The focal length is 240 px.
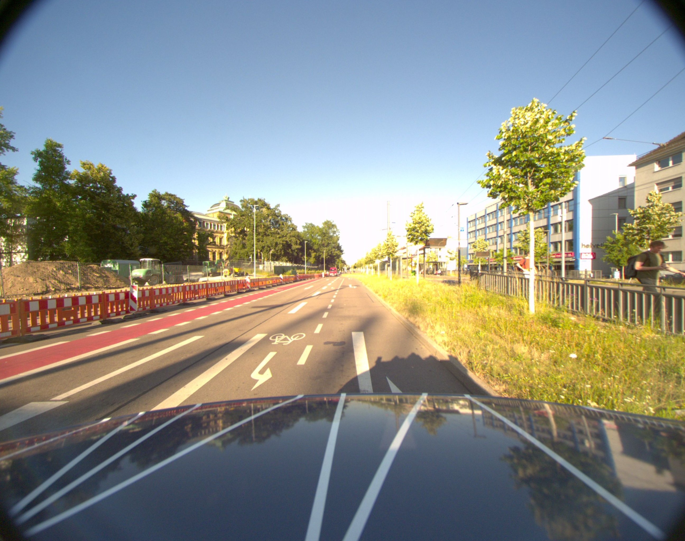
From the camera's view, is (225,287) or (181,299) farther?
(225,287)

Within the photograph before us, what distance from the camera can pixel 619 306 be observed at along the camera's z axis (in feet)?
16.8

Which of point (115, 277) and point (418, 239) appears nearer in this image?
point (418, 239)

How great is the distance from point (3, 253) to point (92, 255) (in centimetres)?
2406

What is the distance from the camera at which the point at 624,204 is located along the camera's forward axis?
38.5 m

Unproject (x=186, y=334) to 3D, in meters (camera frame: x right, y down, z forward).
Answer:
(-4.51, 1.75, 6.92)

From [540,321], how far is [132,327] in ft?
39.9

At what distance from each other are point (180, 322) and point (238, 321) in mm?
2327

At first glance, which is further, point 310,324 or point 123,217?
point 123,217

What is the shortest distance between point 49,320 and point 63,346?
4.87 meters

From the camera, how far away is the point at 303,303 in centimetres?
1247

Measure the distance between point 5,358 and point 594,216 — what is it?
59.2m

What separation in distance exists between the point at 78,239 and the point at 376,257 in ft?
129

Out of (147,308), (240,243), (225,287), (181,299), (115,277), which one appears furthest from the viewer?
(240,243)

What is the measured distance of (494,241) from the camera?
6125cm

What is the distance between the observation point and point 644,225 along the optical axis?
15504 millimetres

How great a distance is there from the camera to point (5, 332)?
7.32 m

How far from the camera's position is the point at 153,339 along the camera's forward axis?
6.51 m

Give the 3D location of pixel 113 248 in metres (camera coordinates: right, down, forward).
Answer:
(-35.07, -3.70, 36.64)

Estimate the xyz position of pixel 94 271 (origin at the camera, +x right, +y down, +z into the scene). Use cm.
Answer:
(-1932, -12, 1864)

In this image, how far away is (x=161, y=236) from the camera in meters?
41.6

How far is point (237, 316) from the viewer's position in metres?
9.43

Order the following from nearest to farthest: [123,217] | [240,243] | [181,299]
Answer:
[181,299] < [123,217] < [240,243]
